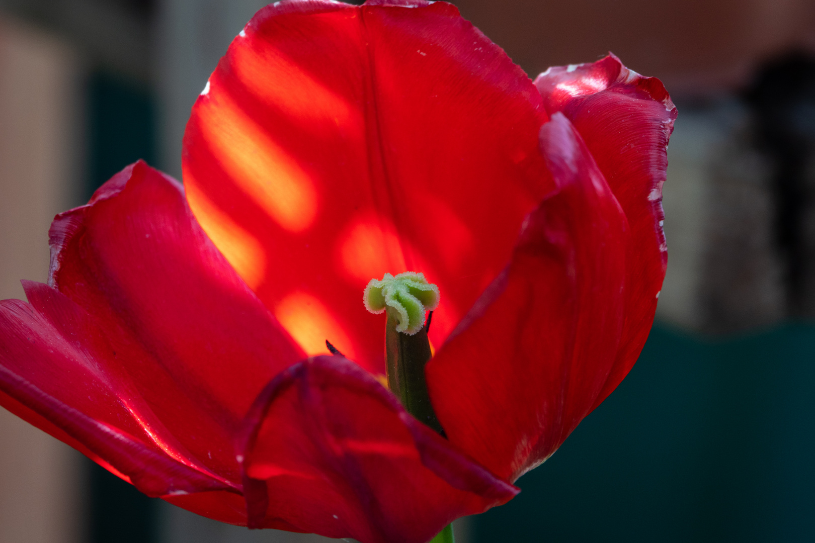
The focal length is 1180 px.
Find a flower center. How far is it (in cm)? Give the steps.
Position in the image: (407, 337)
Opposite edges: (397, 275), (420, 420)
Span in pixels = √((420 - 397)² + (420 - 275)²) = 147 px
Physical span ≈ 2.1 cm
Distance from the camera = focal length × physical span / span in pixels = 1180 × 2.1 / 147 = 16.9 cm
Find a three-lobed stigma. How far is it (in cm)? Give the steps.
Position in the image: (403, 299)
Opposite edges: (363, 291), (437, 306)
Span in pixels = √((437 - 363)² + (306 - 291)²) = 76 px
Physical span ≈ 1.1 cm
Distance from the camera = focal length × physical span / span in pixels = 1180 × 1.1 / 76 = 17.1 cm
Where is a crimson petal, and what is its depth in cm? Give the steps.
Position in the image: (540, 322)
Opposite edges: (488, 465), (596, 165)
Span in pixels = √((596 - 488)² + (465 - 165)²) = 319 px
Physical span ≈ 3.6 cm
Distance from the camera = focal length × physical span / span in pixels = 1180 × 3.6 / 319 = 13.3 cm
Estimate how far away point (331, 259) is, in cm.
18.4
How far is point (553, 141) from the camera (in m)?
0.130
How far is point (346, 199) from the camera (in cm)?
18.1
